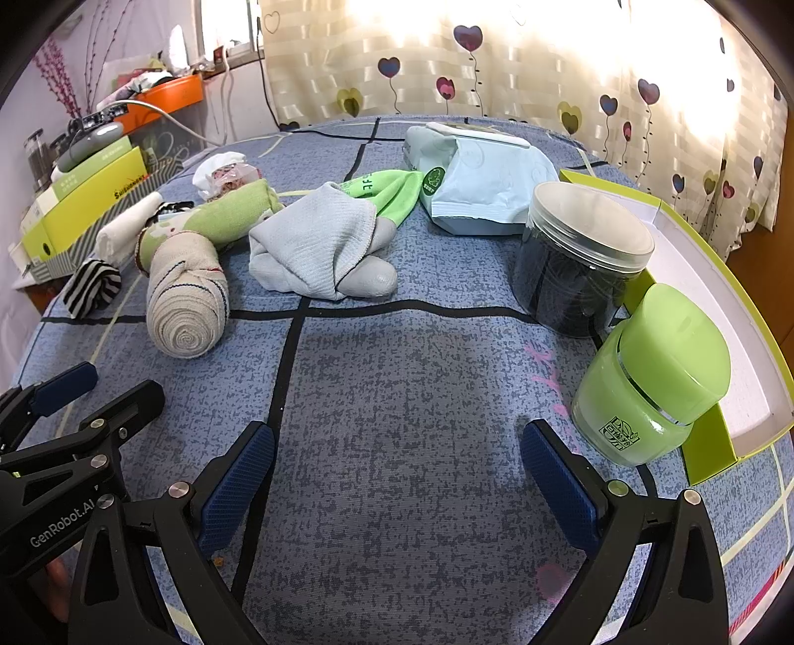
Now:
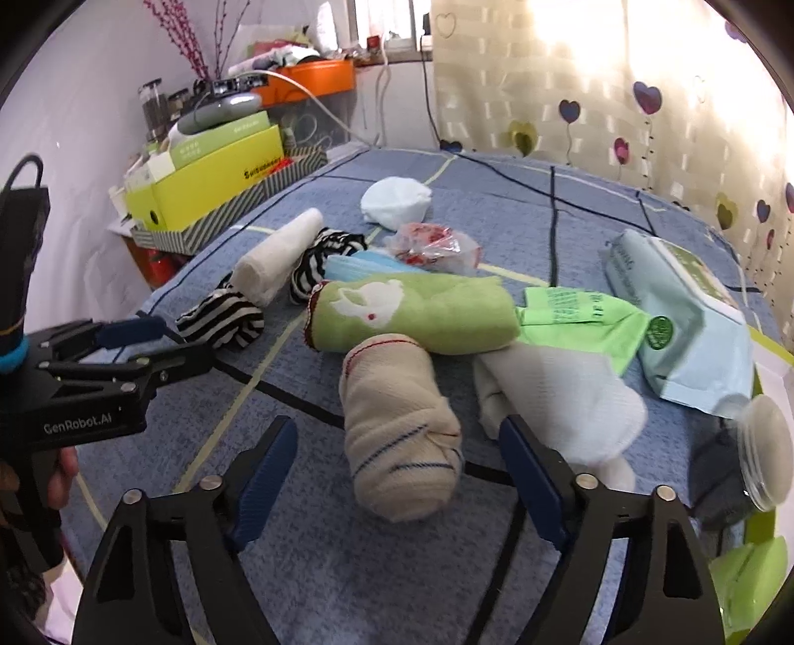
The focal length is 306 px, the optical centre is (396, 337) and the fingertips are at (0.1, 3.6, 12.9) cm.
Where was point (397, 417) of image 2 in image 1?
[166, 264]
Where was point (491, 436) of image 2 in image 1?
[263, 285]
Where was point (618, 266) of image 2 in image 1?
[405, 158]
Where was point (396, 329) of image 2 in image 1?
[185, 229]
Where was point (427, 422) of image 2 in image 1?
[184, 260]
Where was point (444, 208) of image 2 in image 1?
[264, 169]
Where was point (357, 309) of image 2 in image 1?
[164, 229]
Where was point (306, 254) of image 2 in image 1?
[148, 222]
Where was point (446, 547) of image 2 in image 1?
[229, 376]
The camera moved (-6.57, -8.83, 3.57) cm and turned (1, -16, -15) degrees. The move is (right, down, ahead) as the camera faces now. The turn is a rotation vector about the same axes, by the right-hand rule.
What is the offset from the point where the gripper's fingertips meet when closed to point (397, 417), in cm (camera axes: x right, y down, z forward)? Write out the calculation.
Same point in image 1: (166, 264)
Lens distortion: too large to triangulate
Estimated depth ~ 11.1 cm
Right of the camera = (x - centre x) * depth / focal length = (397 - 396) * 11.1 / 306 = 0.0 cm
Down from the camera = (y - centre y) * depth / focal length = (417 - 337) * 11.1 / 306 = 2.9 cm
From the fingertips = (right, down, depth) - fingertips = (0.0, 2.9, 11.1) - (0.1, 3.6, 12.9) = (-0.1, -0.7, -1.8) cm
Would the fingertips close on that exact spot? maybe
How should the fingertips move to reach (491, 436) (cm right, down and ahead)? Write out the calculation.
Same point in image 1: (263, 285)
Lens distortion: too large to triangulate
Estimated depth ~ 14.0 cm
Right of the camera ~ 4.7 cm
Down from the camera ~ 4.9 cm
From the fingertips = (right, down, depth) - fingertips = (4.7, 4.9, 14.0) - (0.1, 3.6, 12.9) = (4.6, 1.3, 1.1) cm
Would the fingertips close on that exact spot? maybe
